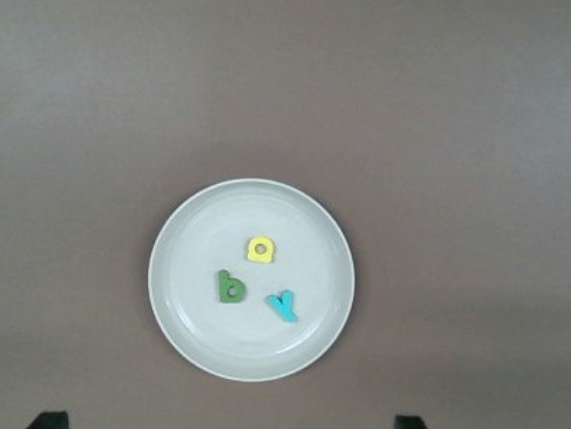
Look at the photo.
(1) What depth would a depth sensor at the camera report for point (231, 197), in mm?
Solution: 535 mm
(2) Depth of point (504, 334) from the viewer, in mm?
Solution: 556 mm
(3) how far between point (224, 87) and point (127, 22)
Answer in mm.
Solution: 113 mm
